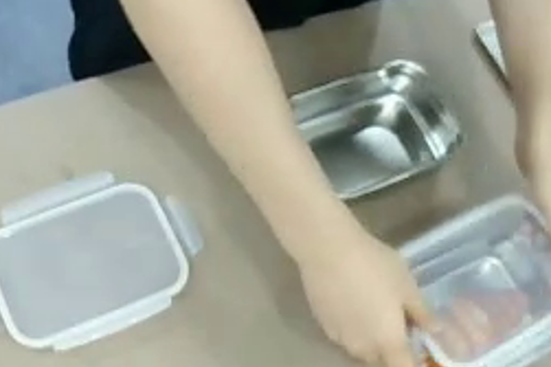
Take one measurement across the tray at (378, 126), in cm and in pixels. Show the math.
Actual span ≈ 12.6 cm
Edge pixels: (358, 75), (400, 181)
Apparent span = √((400 - 358)² + (181 - 75)²) = 114 px
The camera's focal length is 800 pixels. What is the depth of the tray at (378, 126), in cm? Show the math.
Depth = focal length · actual span / apparent span = 800 · 12.6 / 114 = 88.4 cm
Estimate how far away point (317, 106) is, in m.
0.848
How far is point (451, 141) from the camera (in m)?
0.829
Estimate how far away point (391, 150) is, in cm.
87.1
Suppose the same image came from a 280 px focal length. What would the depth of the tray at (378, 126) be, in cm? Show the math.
Depth = focal length · actual span / apparent span = 280 · 12.6 / 114 = 30.9 cm
